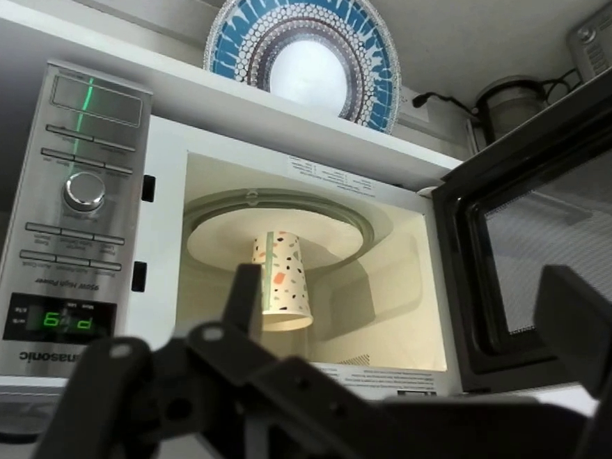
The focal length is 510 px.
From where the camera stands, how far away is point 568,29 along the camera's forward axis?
1111 mm

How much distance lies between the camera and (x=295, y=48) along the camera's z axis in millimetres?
958

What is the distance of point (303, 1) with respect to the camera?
3.118ft

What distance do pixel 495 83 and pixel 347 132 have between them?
2.768 feet

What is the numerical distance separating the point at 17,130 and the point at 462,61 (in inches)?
38.73

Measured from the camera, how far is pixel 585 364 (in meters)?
0.135

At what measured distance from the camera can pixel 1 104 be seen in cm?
48.5

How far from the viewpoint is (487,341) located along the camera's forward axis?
1.817 ft

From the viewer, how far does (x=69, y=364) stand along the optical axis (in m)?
0.350

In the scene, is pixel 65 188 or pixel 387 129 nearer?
pixel 65 188

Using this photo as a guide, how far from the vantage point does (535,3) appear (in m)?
1.041

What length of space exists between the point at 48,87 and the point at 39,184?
0.290 ft

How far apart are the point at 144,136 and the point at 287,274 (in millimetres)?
263

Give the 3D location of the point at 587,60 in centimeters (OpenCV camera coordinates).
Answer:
(58.4, -35.0, 106.4)

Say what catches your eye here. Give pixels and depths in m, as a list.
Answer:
- lit silver microwave (82, 232): 0.381 m
- speckled paper cup (291, 274): 0.634 m
- white plate (214, 235): 0.649 m

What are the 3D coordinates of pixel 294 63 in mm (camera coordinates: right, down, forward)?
(-22, -314, 960)

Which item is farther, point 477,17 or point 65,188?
point 477,17

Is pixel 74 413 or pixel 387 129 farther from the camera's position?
pixel 387 129
